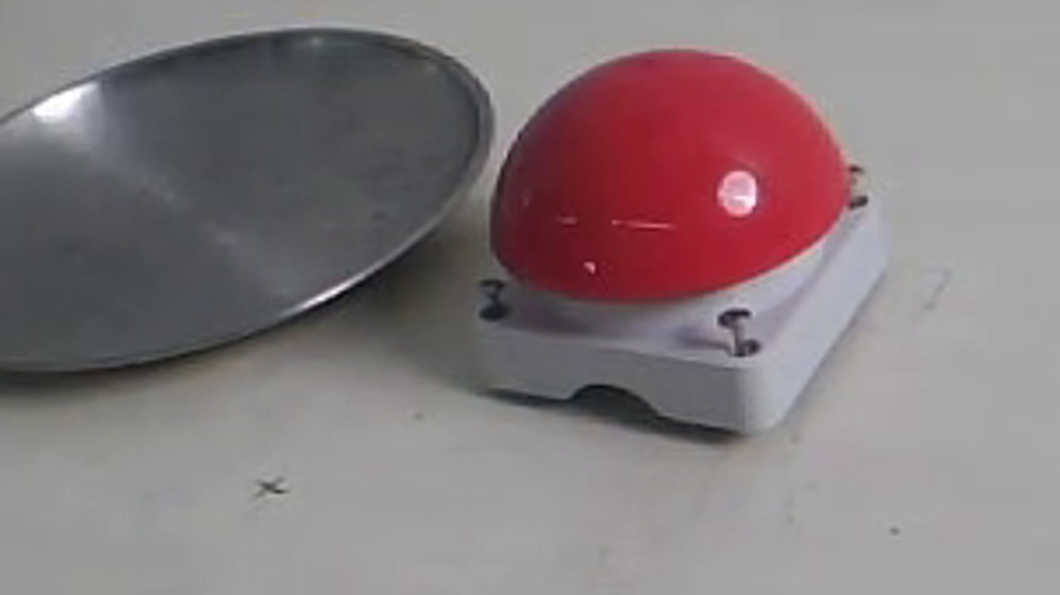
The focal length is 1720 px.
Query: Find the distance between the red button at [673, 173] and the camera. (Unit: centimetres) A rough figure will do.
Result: It's 42 centimetres away.
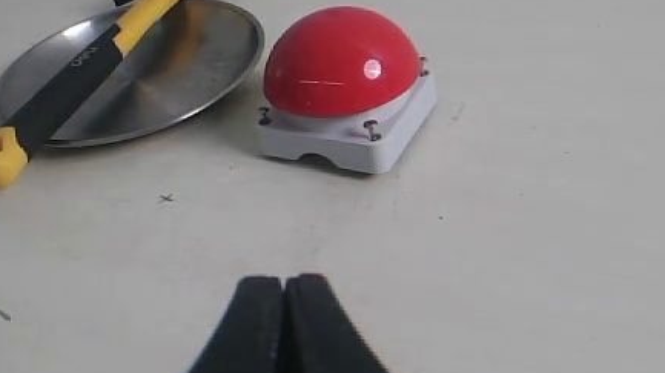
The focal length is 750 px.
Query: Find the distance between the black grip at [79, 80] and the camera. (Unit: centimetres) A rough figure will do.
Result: It's 51 centimetres away.
